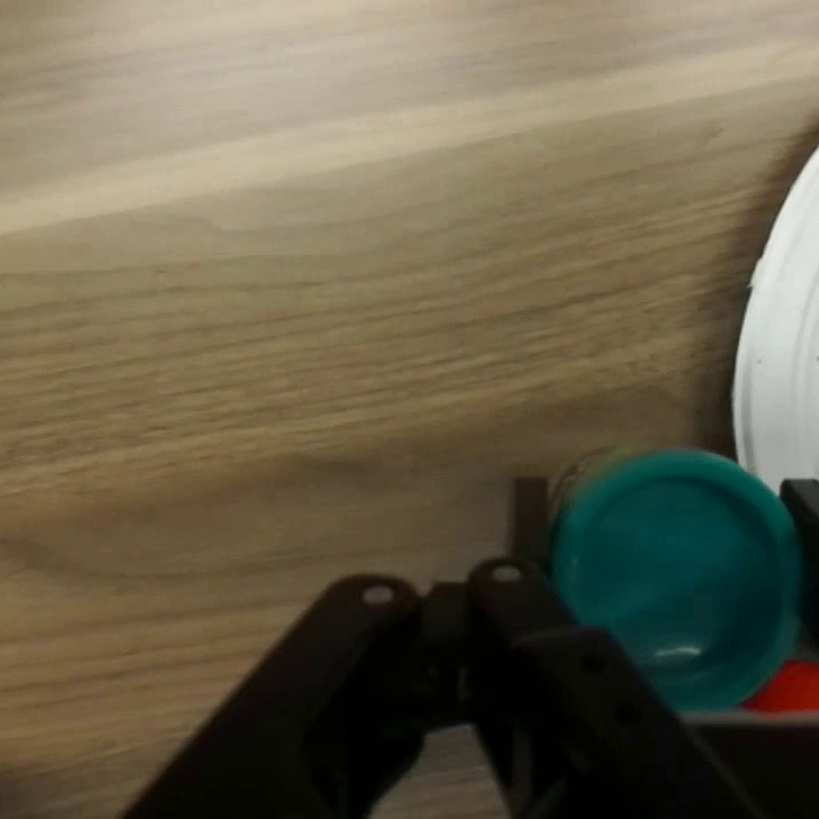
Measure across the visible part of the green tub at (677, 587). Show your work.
Real size ≈ 5.1 cm
Edges: (591, 476), (784, 659)
Apparent size = √((784 − 591)² + (659 − 476)²) = 266 px
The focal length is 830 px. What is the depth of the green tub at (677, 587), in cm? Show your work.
Depth = focal length × real size ÷ apparent size = 830 × 5.1 ÷ 266 = 15.9 cm
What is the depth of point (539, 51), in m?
0.221
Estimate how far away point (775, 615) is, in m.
0.160
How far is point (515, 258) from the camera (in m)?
0.233
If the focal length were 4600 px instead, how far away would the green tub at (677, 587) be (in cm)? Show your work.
Depth = focal length × real size ÷ apparent size = 4600 × 5.1 ÷ 266 = 88.2 cm
